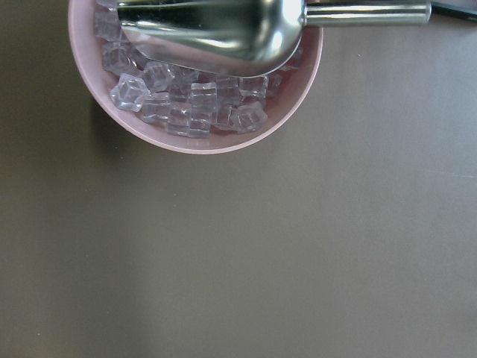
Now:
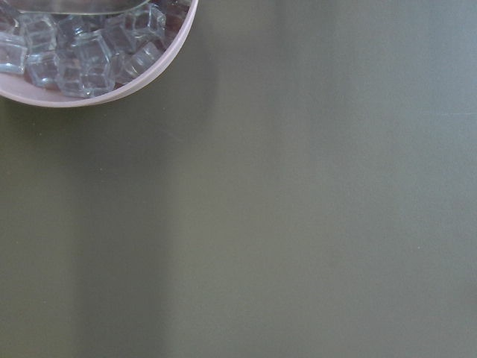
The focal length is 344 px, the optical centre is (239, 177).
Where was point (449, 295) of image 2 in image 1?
[442, 318]
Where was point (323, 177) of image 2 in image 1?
[360, 217]
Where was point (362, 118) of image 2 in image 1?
[395, 172]
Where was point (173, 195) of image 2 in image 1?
[236, 222]
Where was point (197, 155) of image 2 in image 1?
[260, 190]
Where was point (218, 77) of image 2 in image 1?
[285, 125]
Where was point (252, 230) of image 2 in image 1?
[299, 258]
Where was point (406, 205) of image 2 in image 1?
[420, 245]
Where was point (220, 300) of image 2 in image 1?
[265, 315]
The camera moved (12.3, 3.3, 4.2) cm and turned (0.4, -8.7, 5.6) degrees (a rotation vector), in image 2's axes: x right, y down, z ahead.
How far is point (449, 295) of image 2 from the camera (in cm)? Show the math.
Match in image 1: (442, 318)
Lens distortion: small
With the camera's turn undone = (442, 318) rotated by (-0.4, 8.7, -5.6) degrees = (536, 312)
Shift in x = 536 - 449 = 87 px
Pixels from centre = 536 - 239 = 297 px
Depth = (focal length · move right - pixels from centre · move ahead) / shift = (344 · 12.3 - 297 · 4.2) / 87 = (4231.2 - 1247.4) / 87 = 2983.8 / 87 = 34.3 cm
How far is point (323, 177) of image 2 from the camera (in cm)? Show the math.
Match in image 1: (360, 217)
Lens distortion: small
With the camera's turn undone = (360, 217) rotated by (-0.4, 8.7, -5.6) degrees = (426, 207)
Shift in x = 426 - 323 = 103 px
Pixels from centre = 426 - 239 = 187 px
Depth = (focal length · move right - pixels from centre · move ahead) / shift = (344 · 12.3 - 187 · 4.2) / 103 = (4231.2 - 785.4) / 103 = 3445.8 / 103 = 33.5 cm
